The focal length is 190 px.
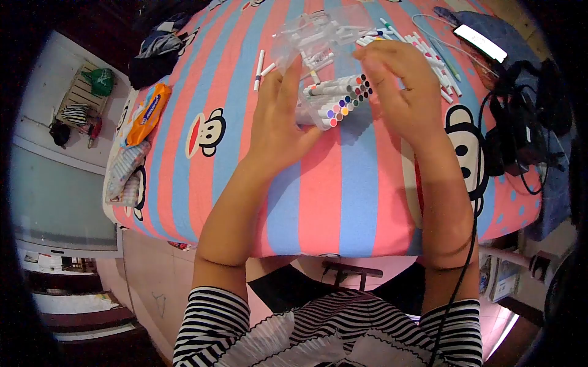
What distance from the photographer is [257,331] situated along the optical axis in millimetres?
183

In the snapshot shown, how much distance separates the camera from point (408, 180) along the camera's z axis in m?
0.238

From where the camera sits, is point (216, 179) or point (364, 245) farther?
point (216, 179)

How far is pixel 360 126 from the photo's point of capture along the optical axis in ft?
0.873

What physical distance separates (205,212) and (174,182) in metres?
0.105

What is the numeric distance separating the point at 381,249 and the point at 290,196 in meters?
0.166

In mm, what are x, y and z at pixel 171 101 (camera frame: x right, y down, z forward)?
(-357, -236, 417)

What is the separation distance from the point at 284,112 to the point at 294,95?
0.075 ft

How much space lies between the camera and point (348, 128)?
0.271 metres

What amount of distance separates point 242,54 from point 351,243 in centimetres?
48.0

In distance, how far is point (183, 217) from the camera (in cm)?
34.4

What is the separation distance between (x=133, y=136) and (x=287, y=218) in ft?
1.500

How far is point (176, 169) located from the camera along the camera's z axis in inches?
13.81

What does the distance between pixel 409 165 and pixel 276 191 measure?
207 mm

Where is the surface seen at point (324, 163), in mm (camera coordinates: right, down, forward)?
(43, -28, 276)

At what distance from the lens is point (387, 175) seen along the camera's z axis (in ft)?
0.809

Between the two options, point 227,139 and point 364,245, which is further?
point 227,139

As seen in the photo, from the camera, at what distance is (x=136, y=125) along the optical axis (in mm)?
352

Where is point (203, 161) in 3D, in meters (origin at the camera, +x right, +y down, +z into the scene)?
(-0.181, -0.043, 0.338)

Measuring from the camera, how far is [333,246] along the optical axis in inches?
11.00
